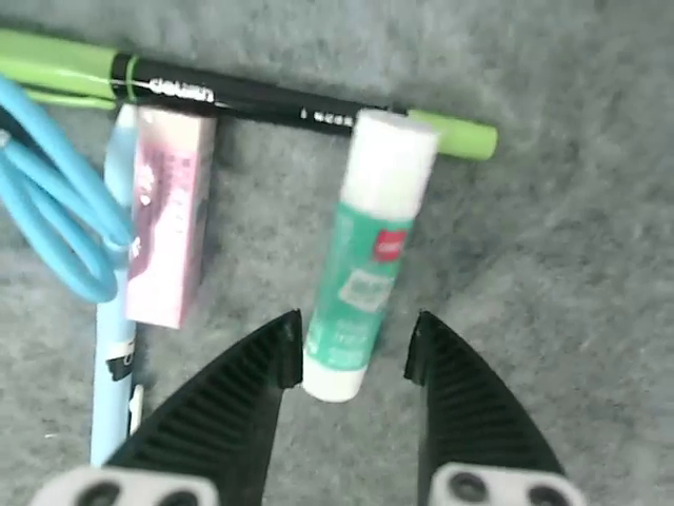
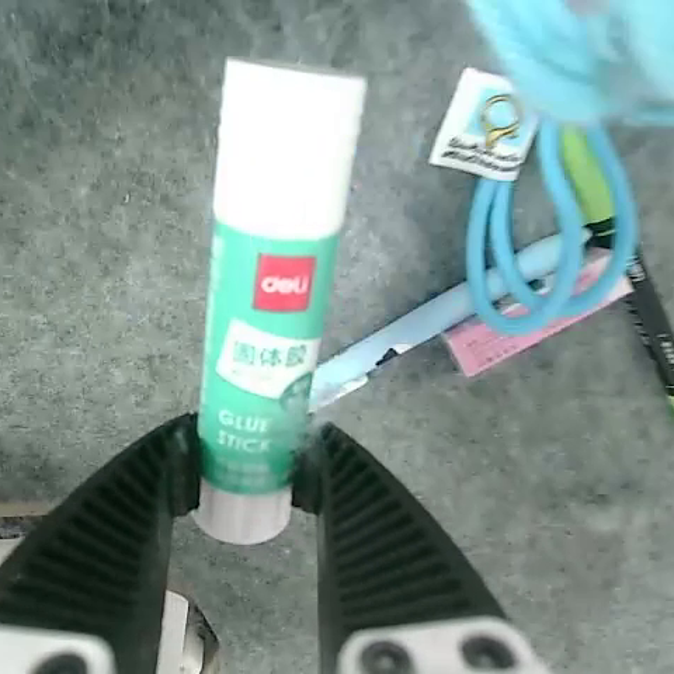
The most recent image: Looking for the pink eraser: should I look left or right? right
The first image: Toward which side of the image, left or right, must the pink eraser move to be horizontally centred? right
